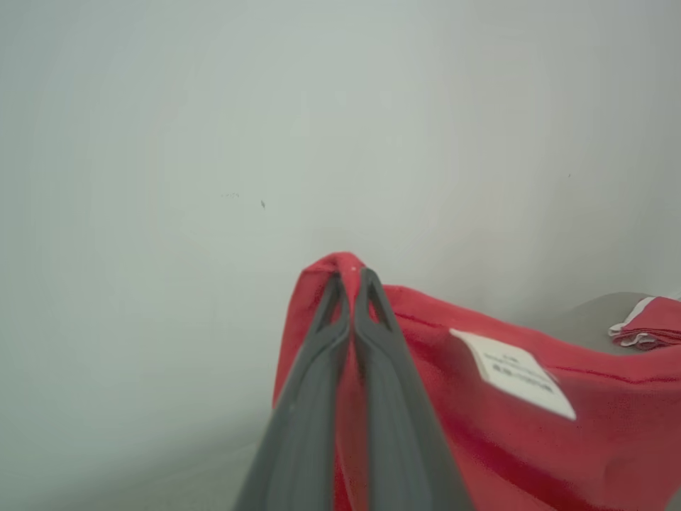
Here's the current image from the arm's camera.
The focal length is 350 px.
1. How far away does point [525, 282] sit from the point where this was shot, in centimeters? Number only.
70.8
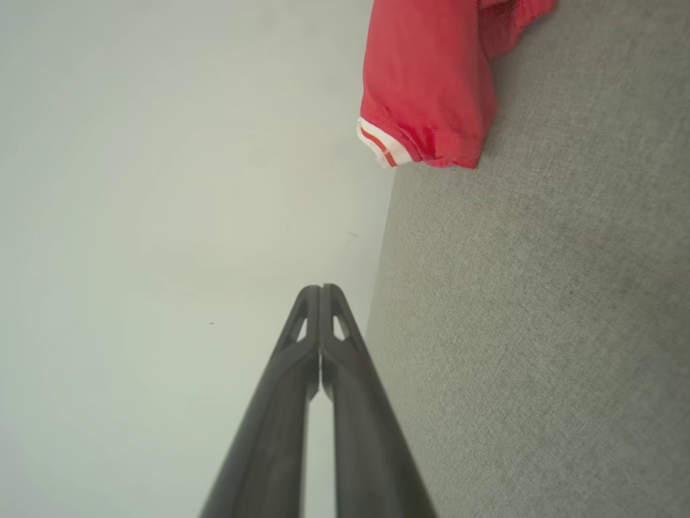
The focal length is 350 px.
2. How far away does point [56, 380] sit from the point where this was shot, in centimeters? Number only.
62.8
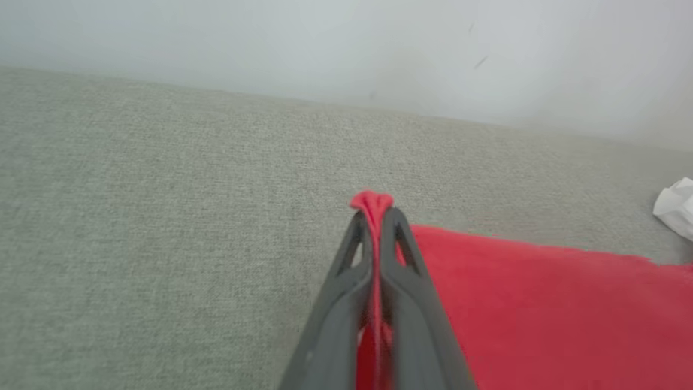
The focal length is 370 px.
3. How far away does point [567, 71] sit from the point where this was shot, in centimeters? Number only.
47.9
